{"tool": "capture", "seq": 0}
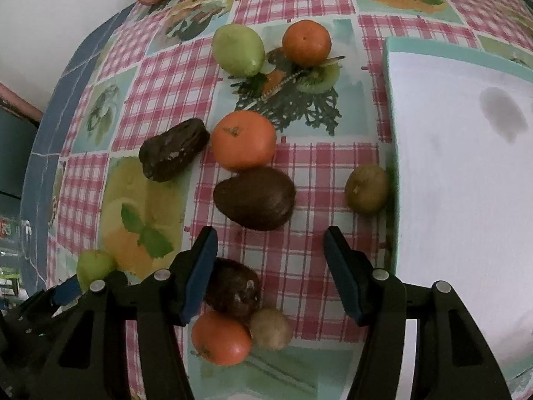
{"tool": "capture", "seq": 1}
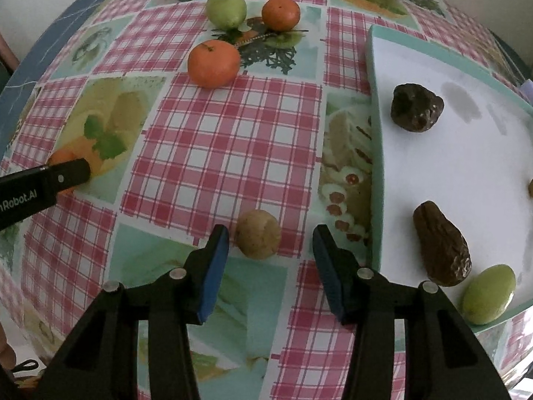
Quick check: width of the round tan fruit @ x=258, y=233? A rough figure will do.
Around 23 millimeters.
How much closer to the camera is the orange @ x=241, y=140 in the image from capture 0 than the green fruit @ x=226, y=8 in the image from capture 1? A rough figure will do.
41 millimeters.
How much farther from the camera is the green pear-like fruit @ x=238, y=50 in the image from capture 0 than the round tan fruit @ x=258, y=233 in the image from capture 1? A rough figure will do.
42 millimeters.
